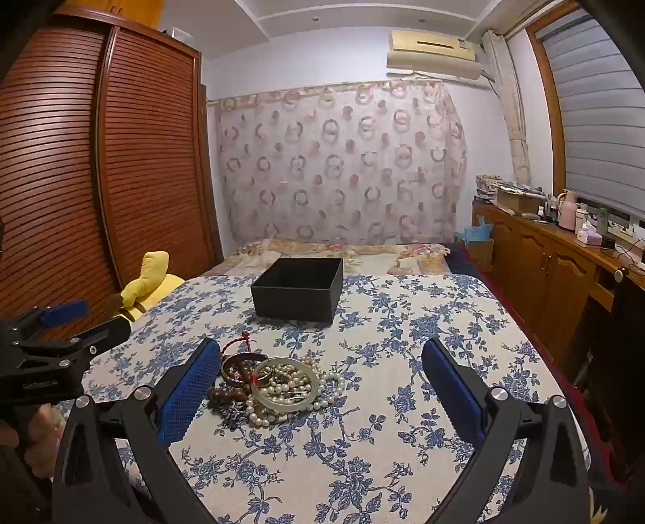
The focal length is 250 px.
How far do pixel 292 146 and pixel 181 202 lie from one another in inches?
49.64

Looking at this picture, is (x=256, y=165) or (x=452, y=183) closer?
(x=452, y=183)

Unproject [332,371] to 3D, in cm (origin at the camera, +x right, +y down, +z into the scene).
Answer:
(1.4, 11.7, 27.7)

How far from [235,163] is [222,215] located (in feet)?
1.79

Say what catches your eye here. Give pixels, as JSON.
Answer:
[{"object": "pale jade bangle", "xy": [287, 385]}, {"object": "wooden cabinet", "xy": [556, 262]}]

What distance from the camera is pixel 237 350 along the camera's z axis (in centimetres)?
32.2

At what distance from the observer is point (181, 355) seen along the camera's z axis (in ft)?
1.01

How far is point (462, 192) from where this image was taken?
76.83 inches

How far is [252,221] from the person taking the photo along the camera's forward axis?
235.1cm

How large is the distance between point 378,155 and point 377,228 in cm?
66.7

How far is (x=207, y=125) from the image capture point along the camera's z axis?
1950 mm

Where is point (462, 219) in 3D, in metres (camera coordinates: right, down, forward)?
(1.332, -0.497, 2.036)

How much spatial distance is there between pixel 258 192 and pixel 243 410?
2263 millimetres

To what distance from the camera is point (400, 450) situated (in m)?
0.17

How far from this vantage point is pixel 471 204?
1.97 m

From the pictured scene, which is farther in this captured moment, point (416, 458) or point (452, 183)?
point (452, 183)

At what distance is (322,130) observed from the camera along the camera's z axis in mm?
1943

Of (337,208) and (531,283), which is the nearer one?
(531,283)
